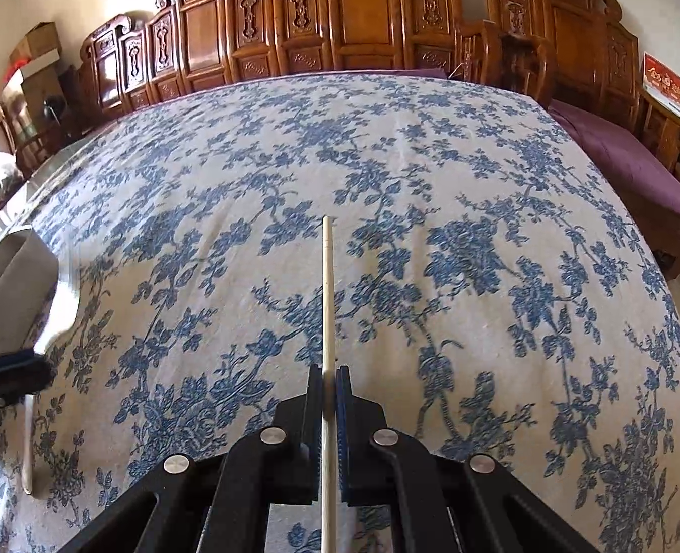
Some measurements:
**What distance is the point at x=521, y=232 from the camera at in meters? A rough figure will do.**
0.18 m.

**depth check: the point at x=285, y=49 beyond the point at x=190, y=247?**
Yes.

**Not the pixel distance, the real one: how far is the point at x=285, y=49 from the point at x=521, y=232 in meters? A rough figure will do.**
That's roughly 1.22 m.

**Less than 0.072 m between the lens and the point at x=142, y=461?**
No.

